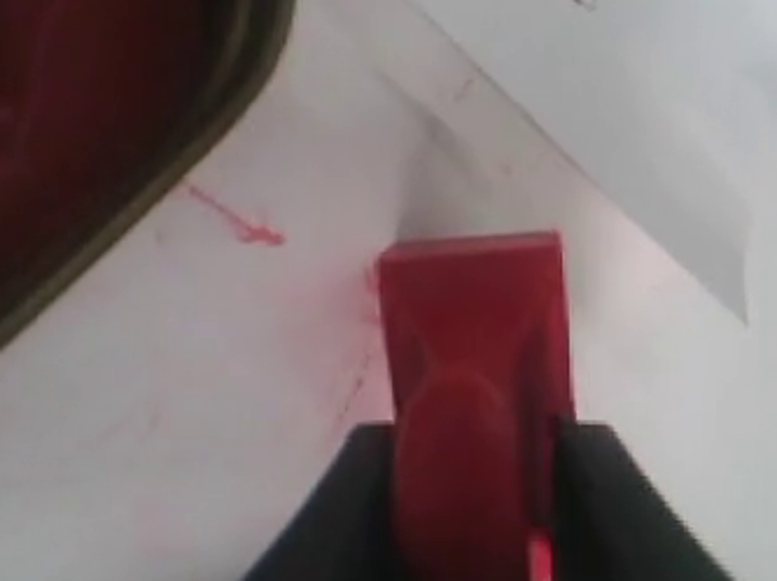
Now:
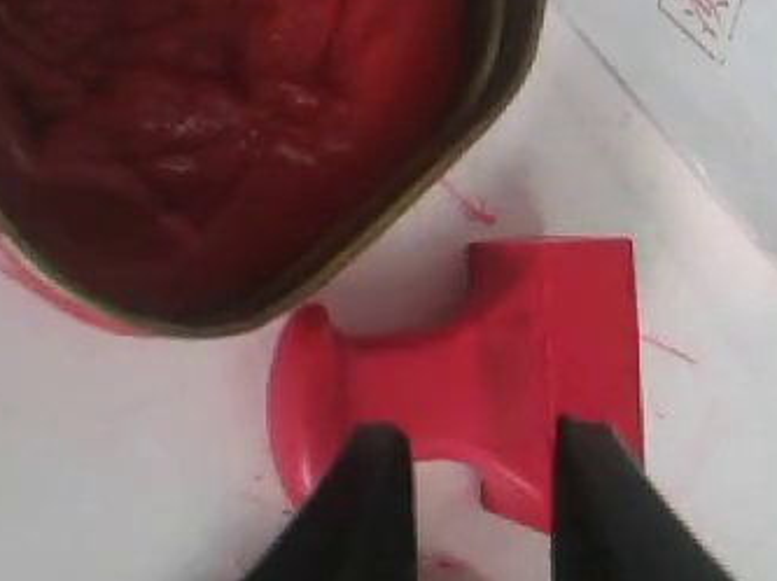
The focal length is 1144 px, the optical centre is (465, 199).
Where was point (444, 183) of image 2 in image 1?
[195, 194]
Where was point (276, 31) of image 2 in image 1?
out of view
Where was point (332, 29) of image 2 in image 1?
out of view
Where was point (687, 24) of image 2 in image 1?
out of view
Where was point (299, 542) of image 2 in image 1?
on the gripper
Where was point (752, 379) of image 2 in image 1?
[642, 396]
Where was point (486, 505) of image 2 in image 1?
out of view
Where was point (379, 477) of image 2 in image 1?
on the gripper
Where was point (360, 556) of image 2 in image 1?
on the gripper
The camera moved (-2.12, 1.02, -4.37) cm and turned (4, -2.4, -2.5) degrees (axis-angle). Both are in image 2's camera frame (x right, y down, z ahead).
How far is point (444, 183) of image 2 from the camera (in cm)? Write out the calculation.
In image 1: (195, 194)
Lens distortion: small
Corrected for the turn = (195, 194) rotated by (-4, 2.4, 2.5) degrees = (243, 263)
Shift in x = 243 − 444 = -201 px
Pixels from centre = 243 − 465 = -222 px
Depth = (focal length × move right − pixels from centre × move ahead) ÷ shift = (1144 × (-2.12) − (-222) × (-4.37)) ÷ (-201) = (-2425.28 − 970.14) ÷ (-201) = -3395.42 ÷ (-201) = 16.9 cm
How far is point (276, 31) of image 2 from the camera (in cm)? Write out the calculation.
In image 1: out of view, so can't triangulate
Depth ≈ 14.7 cm
